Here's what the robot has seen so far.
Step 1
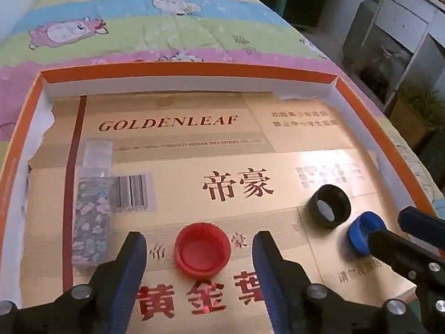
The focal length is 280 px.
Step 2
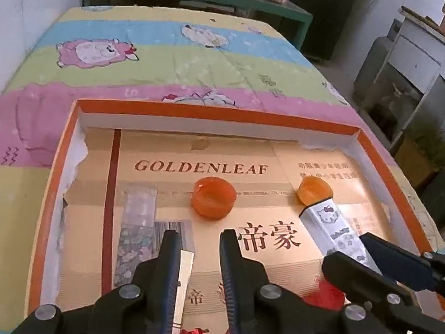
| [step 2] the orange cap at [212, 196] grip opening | 0.030 meters |
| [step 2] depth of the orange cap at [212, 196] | 0.193 meters |
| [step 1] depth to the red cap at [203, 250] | 0.147 meters |
